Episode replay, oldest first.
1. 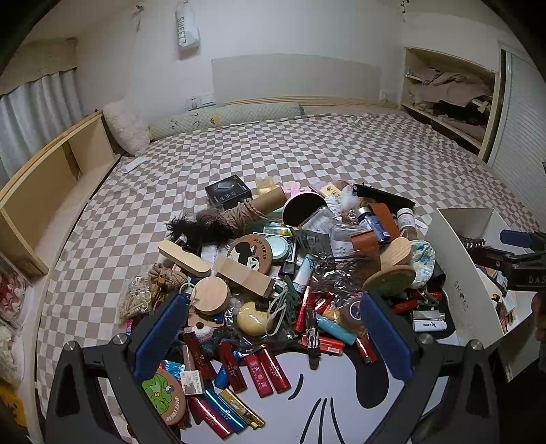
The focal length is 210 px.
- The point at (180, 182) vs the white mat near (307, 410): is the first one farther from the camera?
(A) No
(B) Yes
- (B) Yes
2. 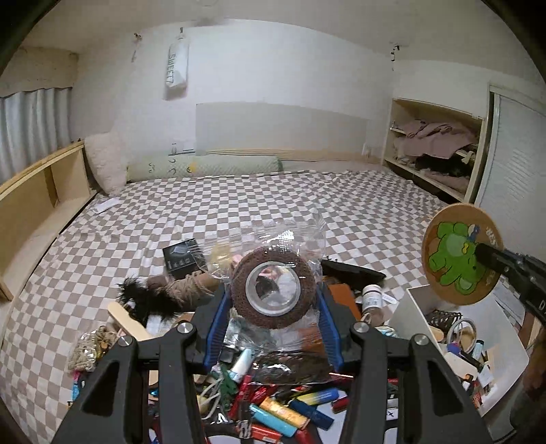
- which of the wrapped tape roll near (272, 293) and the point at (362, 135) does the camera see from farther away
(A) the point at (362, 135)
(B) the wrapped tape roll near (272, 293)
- (A) the point at (362, 135)
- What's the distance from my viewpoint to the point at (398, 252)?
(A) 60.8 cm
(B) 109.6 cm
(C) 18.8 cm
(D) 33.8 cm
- (A) 60.8 cm
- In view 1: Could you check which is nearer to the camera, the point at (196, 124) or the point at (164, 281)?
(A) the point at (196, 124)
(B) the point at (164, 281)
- (B) the point at (164, 281)
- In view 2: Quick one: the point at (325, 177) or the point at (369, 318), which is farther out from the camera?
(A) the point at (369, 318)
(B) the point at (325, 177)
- (B) the point at (325, 177)
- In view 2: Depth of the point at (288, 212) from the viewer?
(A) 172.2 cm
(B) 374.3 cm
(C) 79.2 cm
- (C) 79.2 cm
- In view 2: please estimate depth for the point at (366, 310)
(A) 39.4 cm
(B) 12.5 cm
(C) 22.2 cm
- (A) 39.4 cm
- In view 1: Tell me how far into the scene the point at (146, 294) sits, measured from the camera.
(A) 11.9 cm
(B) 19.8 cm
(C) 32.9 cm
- (C) 32.9 cm
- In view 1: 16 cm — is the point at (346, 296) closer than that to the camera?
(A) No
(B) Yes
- (A) No
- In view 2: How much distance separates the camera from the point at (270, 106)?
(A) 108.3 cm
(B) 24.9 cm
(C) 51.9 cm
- (A) 108.3 cm
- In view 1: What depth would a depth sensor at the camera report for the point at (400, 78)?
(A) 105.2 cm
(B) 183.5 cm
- (A) 105.2 cm
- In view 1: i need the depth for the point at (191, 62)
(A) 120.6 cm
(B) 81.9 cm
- (B) 81.9 cm
